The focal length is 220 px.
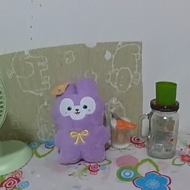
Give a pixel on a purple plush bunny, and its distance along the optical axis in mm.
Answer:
[80, 124], 511 mm

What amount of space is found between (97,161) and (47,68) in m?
0.29

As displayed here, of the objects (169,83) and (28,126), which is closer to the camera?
(169,83)

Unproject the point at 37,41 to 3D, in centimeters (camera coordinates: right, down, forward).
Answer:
(-15.6, -15.4, 57.6)

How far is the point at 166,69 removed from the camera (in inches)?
23.43

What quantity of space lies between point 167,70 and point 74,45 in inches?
10.60

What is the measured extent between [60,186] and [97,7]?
1.514 feet

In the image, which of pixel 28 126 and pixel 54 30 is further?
pixel 28 126

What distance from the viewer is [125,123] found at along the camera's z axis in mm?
540

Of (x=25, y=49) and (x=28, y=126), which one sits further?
(x=28, y=126)

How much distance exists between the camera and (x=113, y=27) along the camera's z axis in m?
0.57

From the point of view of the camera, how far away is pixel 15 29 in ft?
1.85

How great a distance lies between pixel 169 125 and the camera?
48.0 centimetres

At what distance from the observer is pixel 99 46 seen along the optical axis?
0.58 meters

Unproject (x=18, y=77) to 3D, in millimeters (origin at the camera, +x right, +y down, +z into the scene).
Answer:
(-220, -57, 602)

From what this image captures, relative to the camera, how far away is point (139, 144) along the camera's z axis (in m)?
0.59

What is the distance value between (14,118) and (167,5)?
1.850 feet

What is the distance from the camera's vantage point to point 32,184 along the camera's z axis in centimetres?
43.9
